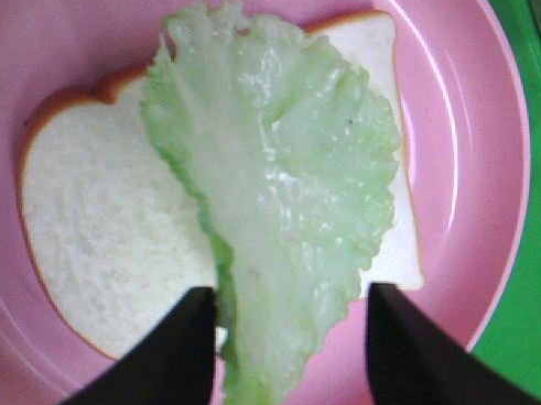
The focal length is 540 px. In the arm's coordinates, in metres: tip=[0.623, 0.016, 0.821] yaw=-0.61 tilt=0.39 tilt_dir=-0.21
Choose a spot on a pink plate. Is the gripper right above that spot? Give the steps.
Pink plate: at (64, 12)
Spot straight below the gripper: (285, 319)
Offset right in the picture ≈ -0.042 m
Offset up in the picture ≈ 0.068 m
Picture right, in the arm's axes = (cos(yaw), sin(yaw)) = (cos(-0.61), sin(-0.61)) = (0.820, -0.573)
Picture up, in the arm's axes = (-sin(yaw), cos(yaw)) = (0.573, 0.820)
Move = offset right · picture right + offset up · picture up = -0.042 · (0.820, -0.573) + 0.068 · (0.573, 0.820) = (0.005, 0.080) m
Target = tip + move = (0.623, 0.016) + (0.005, 0.080) = (0.628, 0.096) m
Distance to move = √(0.005² + 0.080²) = 0.080 m
Lined up (within 0.02 m)? 0.080 ≥ 0.02, so no
